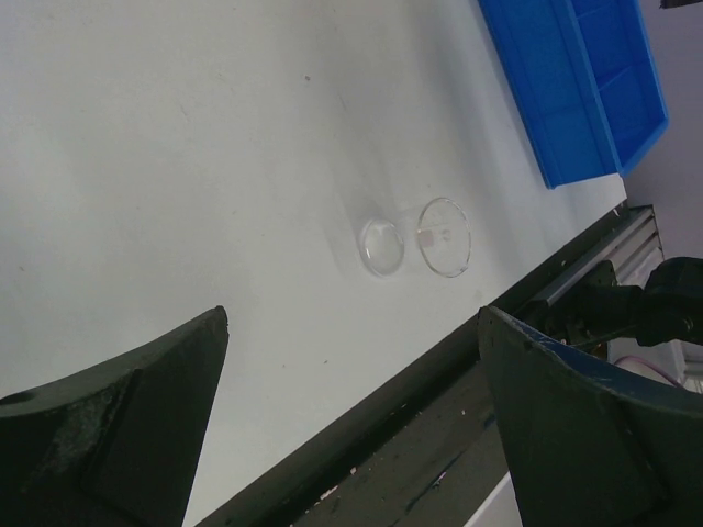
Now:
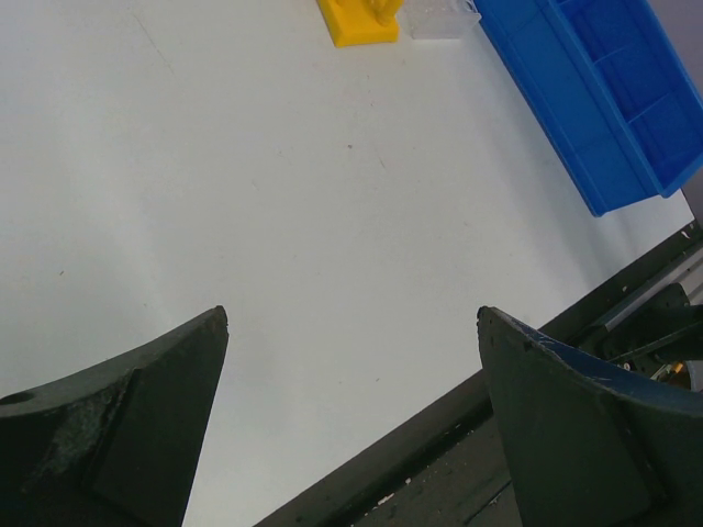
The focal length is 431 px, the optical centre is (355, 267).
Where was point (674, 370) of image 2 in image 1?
[598, 345]
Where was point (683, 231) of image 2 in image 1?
[615, 209]
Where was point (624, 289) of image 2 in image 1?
[563, 263]
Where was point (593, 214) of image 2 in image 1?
[547, 186]
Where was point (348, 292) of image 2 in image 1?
[298, 259]
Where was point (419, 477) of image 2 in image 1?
[364, 465]
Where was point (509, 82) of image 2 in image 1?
[482, 28]
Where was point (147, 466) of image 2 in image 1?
on the gripper
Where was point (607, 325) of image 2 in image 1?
[549, 300]
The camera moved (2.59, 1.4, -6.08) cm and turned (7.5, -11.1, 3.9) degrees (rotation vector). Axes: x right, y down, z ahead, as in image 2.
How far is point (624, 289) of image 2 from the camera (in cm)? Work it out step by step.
Same point in image 1: (563, 263)
Lens distortion: small
Without the rotation = (563, 263) rotated by (-7.5, 11.1, -3.9) degrees = (681, 304)
Disparity in x = 681 - 624 = 57 px
Pixels from centre = 681 - 355 = 326 px
Depth = (focal length * move right - pixels from centre * move ahead) / disparity = (431 * 2.59 - 326 * (-6.08)) / 57 = (1116.29 - (-1982.08)) / 57 = 3098.37 / 57 = 54.4 cm
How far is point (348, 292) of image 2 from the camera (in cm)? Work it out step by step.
Same point in image 1: (298, 259)
Lens distortion: small
Without the rotation = (298, 259) rotated by (-7.5, 11.1, -3.9) degrees = (383, 317)
Disparity in x = 383 - 348 = 35 px
Pixels from centre = 383 - 355 = 28 px
Depth = (focal length * move right - pixels from centre * move ahead) / disparity = (431 * 2.59 - 28 * (-6.08)) / 35 = (1116.29 - (-170.24)) / 35 = 1286.53 / 35 = 36.8 cm
